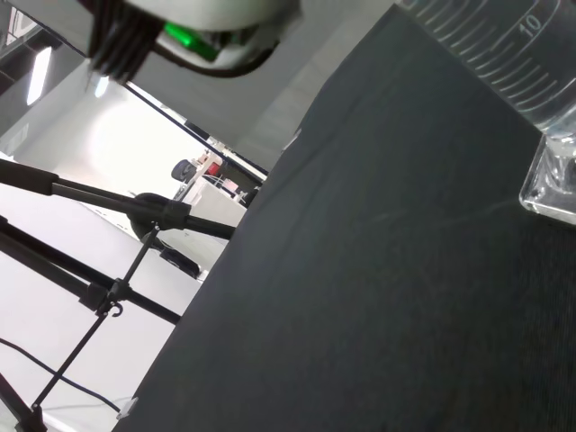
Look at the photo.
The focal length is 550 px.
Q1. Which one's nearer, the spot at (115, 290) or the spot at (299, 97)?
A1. The spot at (115, 290)

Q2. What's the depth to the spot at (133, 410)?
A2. Around 50.3 cm

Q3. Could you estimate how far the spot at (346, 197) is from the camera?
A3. Around 34.7 cm

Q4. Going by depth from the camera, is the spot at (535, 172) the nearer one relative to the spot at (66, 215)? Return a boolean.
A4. True

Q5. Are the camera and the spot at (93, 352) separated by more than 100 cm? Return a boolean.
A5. True

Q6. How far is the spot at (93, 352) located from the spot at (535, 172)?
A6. Around 244.3 cm

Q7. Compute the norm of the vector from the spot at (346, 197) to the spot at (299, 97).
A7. Around 178.4 cm

